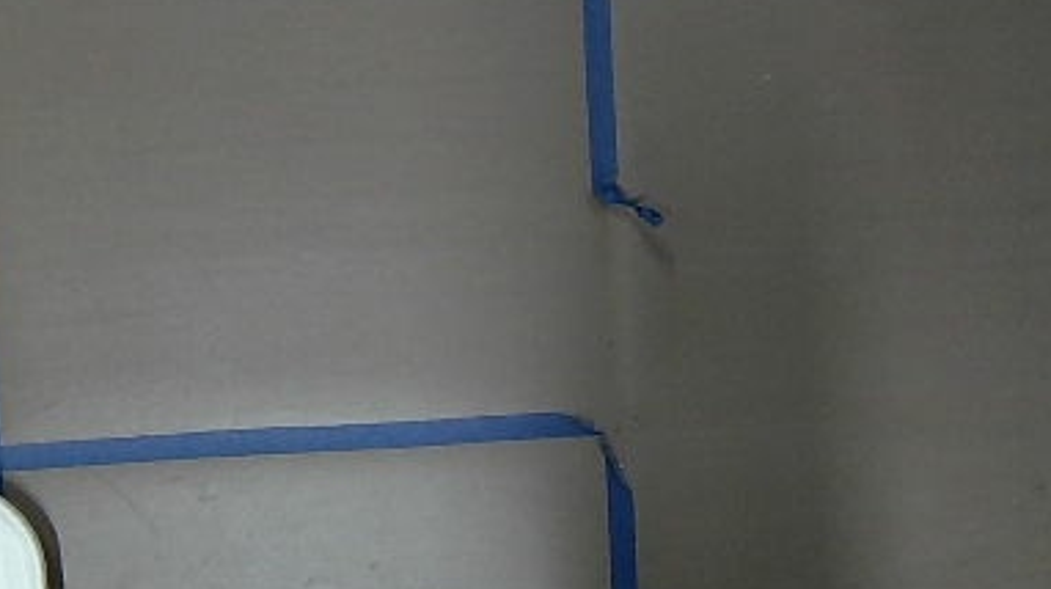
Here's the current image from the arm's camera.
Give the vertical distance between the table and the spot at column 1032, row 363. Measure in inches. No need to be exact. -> It's 0 inches up.
